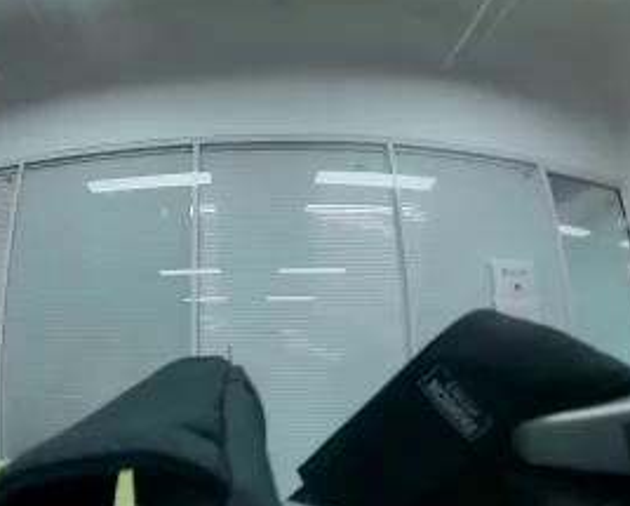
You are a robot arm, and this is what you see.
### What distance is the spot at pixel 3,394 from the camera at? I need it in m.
around 1.274 meters

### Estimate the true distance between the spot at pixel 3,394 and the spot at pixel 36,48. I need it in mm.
around 2526 millimeters

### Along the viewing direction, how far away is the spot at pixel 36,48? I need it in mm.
around 2029 millimeters

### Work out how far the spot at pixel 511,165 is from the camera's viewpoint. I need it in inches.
around 94.5 inches

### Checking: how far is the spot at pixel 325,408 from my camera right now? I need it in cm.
around 165.1 centimeters

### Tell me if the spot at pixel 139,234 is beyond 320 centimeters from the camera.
no

